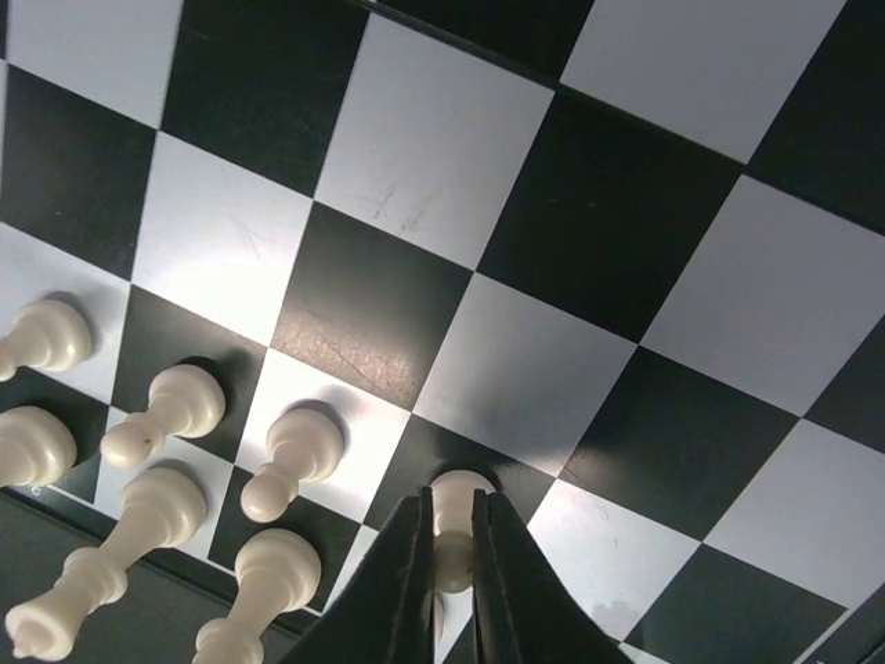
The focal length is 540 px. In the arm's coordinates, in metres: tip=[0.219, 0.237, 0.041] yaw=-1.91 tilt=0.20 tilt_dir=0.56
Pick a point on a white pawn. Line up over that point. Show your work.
White pawn: pixel (185, 400)
Going straight down, the gripper lands at: (452, 521)
Gap right in the picture ≈ -0.055 m
Gap up in the picture ≈ 0.015 m
Picture right, in the arm's axes = (cos(yaw), sin(yaw)) = (cos(-1.91), sin(-1.91)) = (-0.333, -0.943)
Picture up, in the arm's axes = (-sin(yaw), cos(yaw)) = (0.943, -0.333)
Move = gap right × picture right + gap up × picture up = -0.055 × (-0.333, -0.943) + 0.015 × (0.943, -0.333) = (0.032, 0.047) m
Goal = tip + move = (0.219, 0.237) + (0.032, 0.047) = (0.251, 0.284) m
Length of the move = √(0.032² + 0.047²) = 0.057 m
Lined up before the move (within 0.02 m)? 0.057 ≥ 0.02, so no
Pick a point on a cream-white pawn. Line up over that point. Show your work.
Cream-white pawn: pixel (306, 443)
Going straight down, the gripper lands at: (452, 521)
Gap right in the picture ≈ -0.031 m
Gap up in the picture ≈ 0.008 m
Picture right, in the arm's axes = (cos(yaw), sin(yaw)) = (cos(-1.91), sin(-1.91)) = (-0.333, -0.943)
Picture up, in the arm's axes = (-sin(yaw), cos(yaw)) = (0.943, -0.333)
Move = gap right × picture right + gap up × picture up = -0.031 × (-0.333, -0.943) + 0.008 × (0.943, -0.333) = (0.018, 0.027) m
Goal = tip + move = (0.219, 0.237) + (0.018, 0.027) = (0.237, 0.264) m
Length of the move = √(0.018² + 0.027²) = 0.032 m
Lined up before the move (within 0.02 m)? 0.032 ≥ 0.02, so no
